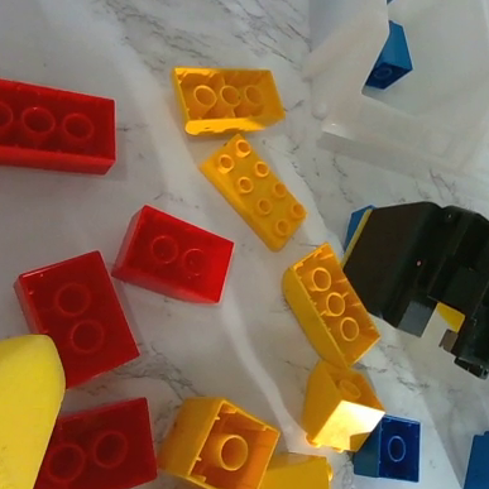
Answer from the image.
[request] Imagine showing someone this image flipped left-to-right; which object would they see farther left, the blue lego near <388, 452> or the long red lego near <4, 123>?
[reply] the blue lego
[request] When pixel columns are numbered from the left, which object has the smaller column index, the long red lego near <4, 123> or the yellow lego near <243, 177>?
[reply] the long red lego
[request] If the yellow lego near <243, 177> drifted to the left in the image, would it gain clearance from the blue lego near <388, 452>?
[reply] yes
